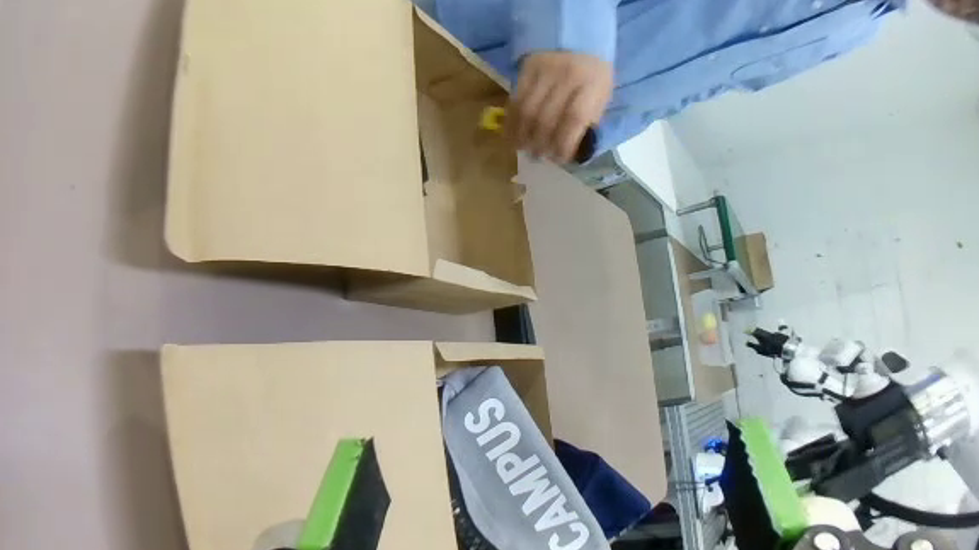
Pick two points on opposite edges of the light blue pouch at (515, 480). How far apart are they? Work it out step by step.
Real size ≈ 9.1 cm
Edges: (466, 511), (556, 455)
Size in the image = √((556 − 466)² + (511 − 455)²) = 106 px
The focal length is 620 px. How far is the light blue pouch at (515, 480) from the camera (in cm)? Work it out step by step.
Depth = focal length × real size ÷ size in the image = 620 × 9.1 ÷ 106 = 53.2 cm
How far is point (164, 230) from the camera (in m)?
0.332
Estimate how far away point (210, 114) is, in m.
0.336
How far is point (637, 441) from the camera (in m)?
1.041
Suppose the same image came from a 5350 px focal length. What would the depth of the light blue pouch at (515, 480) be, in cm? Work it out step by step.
Depth = focal length × real size ÷ size in the image = 5350 × 9.1 ÷ 106 = 459.3 cm
